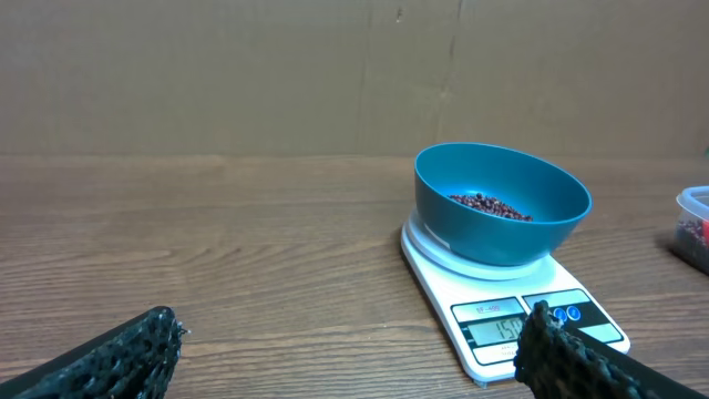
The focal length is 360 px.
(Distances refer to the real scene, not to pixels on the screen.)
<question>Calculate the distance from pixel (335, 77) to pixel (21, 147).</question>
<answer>48.3 centimetres</answer>
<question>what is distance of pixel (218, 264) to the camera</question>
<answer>36.0 centimetres</answer>
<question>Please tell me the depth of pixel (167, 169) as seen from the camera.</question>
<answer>52.6 centimetres</answer>
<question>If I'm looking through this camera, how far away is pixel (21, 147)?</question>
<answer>53.2 centimetres</answer>
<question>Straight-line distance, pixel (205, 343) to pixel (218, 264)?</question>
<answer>9.5 centimetres</answer>
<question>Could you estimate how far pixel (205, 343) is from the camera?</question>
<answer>28.0 centimetres</answer>
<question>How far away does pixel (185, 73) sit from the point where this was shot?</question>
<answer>52.7 centimetres</answer>
